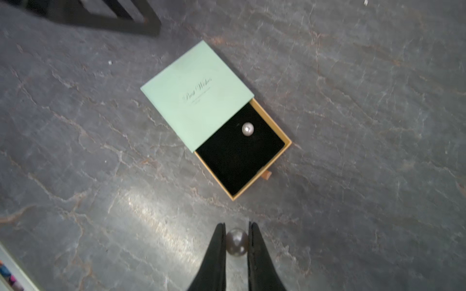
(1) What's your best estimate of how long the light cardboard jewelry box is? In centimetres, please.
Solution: 15.5 cm
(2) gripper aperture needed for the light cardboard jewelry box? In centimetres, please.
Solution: 9.0 cm
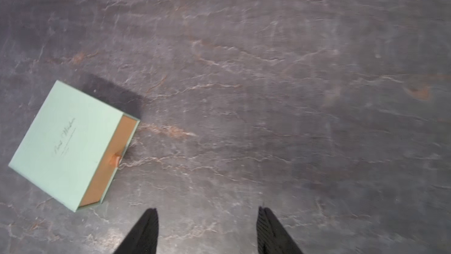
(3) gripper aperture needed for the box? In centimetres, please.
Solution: 9.6 cm
